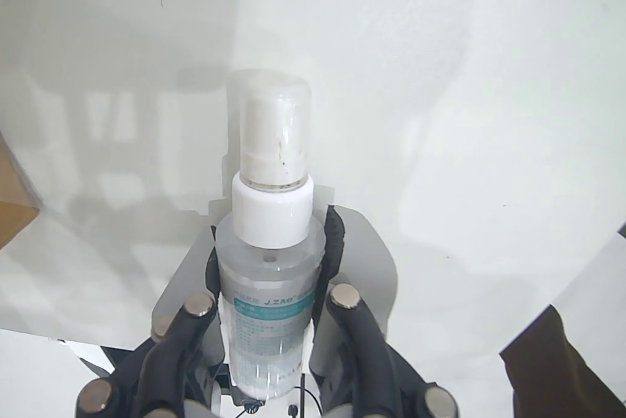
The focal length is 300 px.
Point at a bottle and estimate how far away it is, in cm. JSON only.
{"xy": [271, 240], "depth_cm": 9.1}
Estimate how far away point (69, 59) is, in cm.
9.2
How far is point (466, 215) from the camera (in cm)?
11.6
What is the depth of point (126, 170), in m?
0.116
